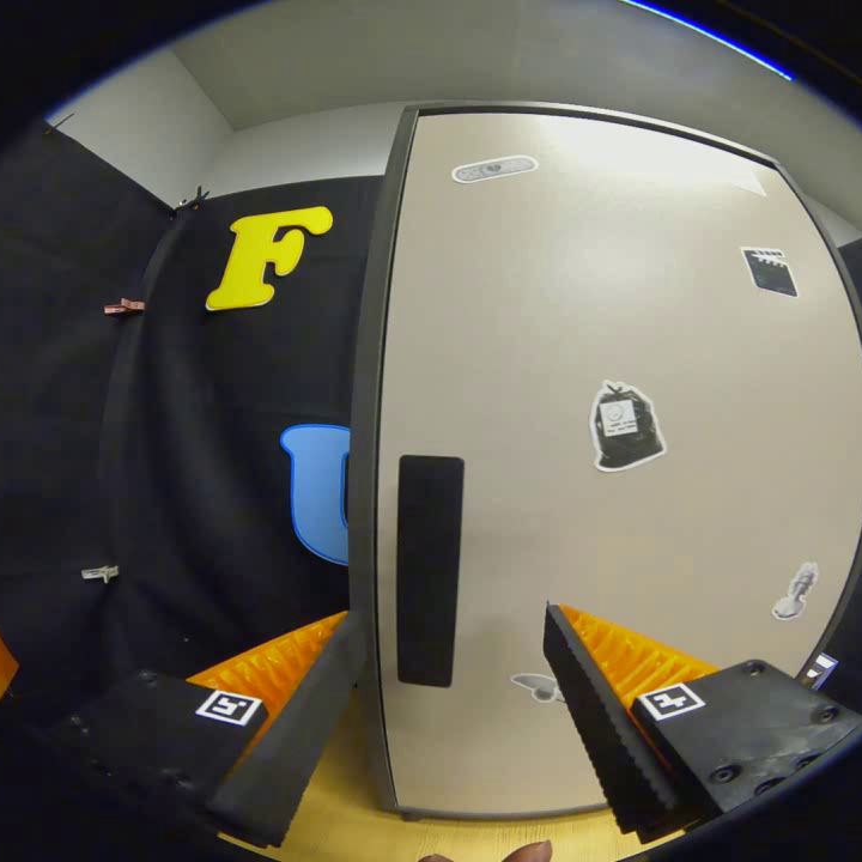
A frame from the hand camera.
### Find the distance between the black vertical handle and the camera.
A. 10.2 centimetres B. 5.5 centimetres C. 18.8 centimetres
C

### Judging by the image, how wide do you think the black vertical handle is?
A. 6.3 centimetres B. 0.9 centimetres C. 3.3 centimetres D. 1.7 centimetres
C

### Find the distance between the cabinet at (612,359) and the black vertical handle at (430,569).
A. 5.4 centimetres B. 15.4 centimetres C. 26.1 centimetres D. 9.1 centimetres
B

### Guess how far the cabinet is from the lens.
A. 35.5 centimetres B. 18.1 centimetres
B

